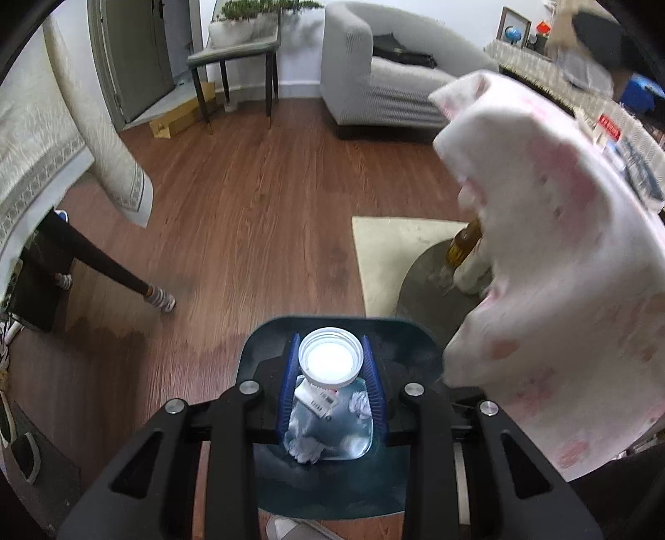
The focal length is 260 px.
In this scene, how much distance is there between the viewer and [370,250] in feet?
2.230

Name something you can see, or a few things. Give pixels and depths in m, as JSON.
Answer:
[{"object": "small labelled carton", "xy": [318, 399], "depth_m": 0.460}, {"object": "white jar lid", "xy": [331, 357], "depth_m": 0.123}, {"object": "wooden floor", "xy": [249, 208], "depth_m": 0.746}, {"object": "dark bin", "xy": [333, 490], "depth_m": 0.345}]

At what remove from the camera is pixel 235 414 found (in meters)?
0.064

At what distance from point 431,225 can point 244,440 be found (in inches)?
31.38

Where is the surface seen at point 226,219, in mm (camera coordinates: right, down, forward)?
(-317, -169, 720)

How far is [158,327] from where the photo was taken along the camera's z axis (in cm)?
52.6

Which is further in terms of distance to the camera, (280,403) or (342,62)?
(342,62)

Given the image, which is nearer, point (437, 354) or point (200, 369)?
point (437, 354)

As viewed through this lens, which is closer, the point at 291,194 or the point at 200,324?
the point at 200,324

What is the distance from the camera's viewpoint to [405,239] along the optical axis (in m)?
0.710

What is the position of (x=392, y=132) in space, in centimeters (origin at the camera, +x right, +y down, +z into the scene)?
(30.0, -68.6, 107.0)

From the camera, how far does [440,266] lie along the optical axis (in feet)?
1.660

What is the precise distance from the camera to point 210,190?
0.790m

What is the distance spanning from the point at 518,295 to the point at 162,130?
1.603 meters

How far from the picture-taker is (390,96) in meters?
0.771

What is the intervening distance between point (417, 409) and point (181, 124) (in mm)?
1546

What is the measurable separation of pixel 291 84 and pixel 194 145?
2.322 feet

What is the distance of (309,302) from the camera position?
0.594m
